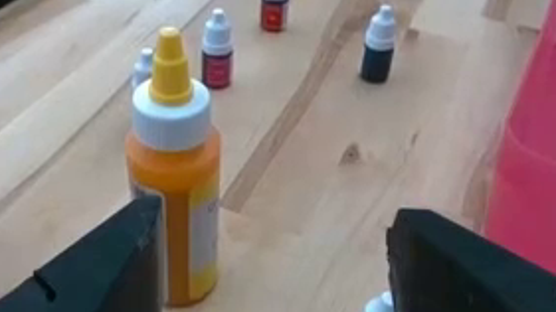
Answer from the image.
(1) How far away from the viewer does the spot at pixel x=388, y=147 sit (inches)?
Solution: 14.4
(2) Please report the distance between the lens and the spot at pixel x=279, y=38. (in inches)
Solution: 17.6
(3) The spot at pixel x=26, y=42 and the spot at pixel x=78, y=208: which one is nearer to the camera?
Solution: spot at pixel x=78, y=208
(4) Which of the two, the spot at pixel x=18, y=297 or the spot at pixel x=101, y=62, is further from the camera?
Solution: spot at pixel x=101, y=62
